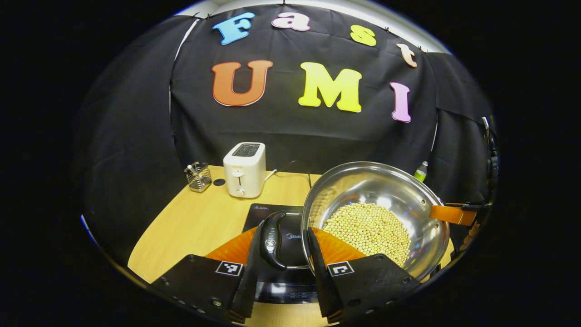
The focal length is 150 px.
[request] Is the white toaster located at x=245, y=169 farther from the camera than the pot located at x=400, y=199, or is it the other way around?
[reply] white toaster
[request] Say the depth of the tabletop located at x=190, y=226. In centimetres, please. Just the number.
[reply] 31.5
